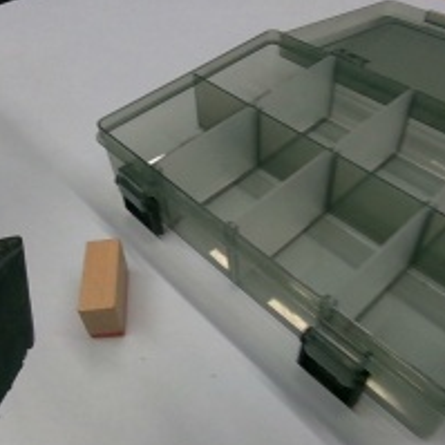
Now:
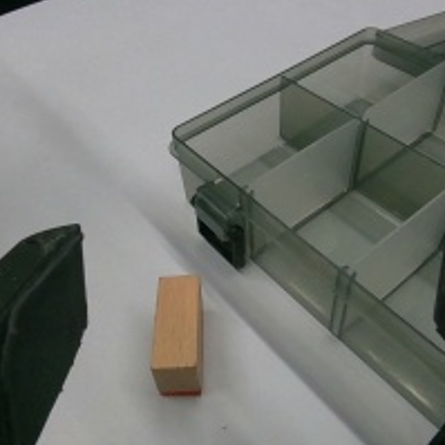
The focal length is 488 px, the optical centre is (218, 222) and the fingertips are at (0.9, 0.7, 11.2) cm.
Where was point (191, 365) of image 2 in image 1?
[110, 307]
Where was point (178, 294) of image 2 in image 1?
[102, 254]
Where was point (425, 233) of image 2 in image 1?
[307, 198]
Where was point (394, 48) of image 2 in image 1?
[293, 47]
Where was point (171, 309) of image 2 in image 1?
[95, 266]
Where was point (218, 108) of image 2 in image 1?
[137, 102]
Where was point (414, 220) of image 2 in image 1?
[289, 184]
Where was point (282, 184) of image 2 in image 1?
[190, 163]
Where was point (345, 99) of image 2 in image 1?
[256, 91]
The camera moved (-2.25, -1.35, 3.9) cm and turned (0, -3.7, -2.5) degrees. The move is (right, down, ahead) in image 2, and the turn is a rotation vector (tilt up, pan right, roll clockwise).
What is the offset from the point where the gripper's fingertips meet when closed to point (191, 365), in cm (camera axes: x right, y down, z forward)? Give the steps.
In image 1: (110, 307)
Lens distortion: small
Without the rotation = (110, 307) rotated by (0, 3.7, 2.5) degrees = (139, 302)
Shift in y = 302 - 365 = -63 px
Pixels from centre = 302 - 222 = 80 px
Depth = (focal length * move down - pixels from centre * move ahead) / shift = (488 * (-1.35) - 80 * 3.9) / (-63) = (-658.8 - 312) / (-63) = -970.8 / (-63) = 15.4 cm
Right of the camera = (x - centre x) * depth / focal length = (191 - 218) * 15.4 / 488 = -0.9 cm
Down from the camera = (y - centre y) * depth / focal length = (365 - 222) * 15.4 / 488 = 4.5 cm
Offset = (right, down, depth) - fingertips = (-0.9, 4.5, 15.4) - (0.9, 0.7, 11.2) = (-1.8, 3.8, 4.2) cm
Between the fingers? no
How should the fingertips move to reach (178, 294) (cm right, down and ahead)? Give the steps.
In image 1: (102, 254)
Lens distortion: small
Without the rotation = (102, 254) rotated by (0, 3.7, 2.5) degrees = (134, 249)
Shift in y = 249 - 294 = -45 px
Pixels from centre = 249 - 222 = 27 px
Depth = (focal length * move down - pixels from centre * move ahead) / shift = (488 * (-1.35) - 27 * 3.9) / (-45) = (-658.8 - 105.3) / (-45) = -764.1 / (-45) = 17.0 cm
Right of the camera = (x - centre x) * depth / focal length = (178 - 218) * 17.0 / 488 = -1.4 cm
Down from the camera = (y - centre y) * depth / focal length = (294 - 222) * 17.0 / 488 = 2.5 cm
Offset = (right, down, depth) - fingertips = (-1.4, 2.5, 17.0) - (0.9, 0.7, 11.2) = (-2.3, 1.8, 5.8) cm
Between the fingers? no
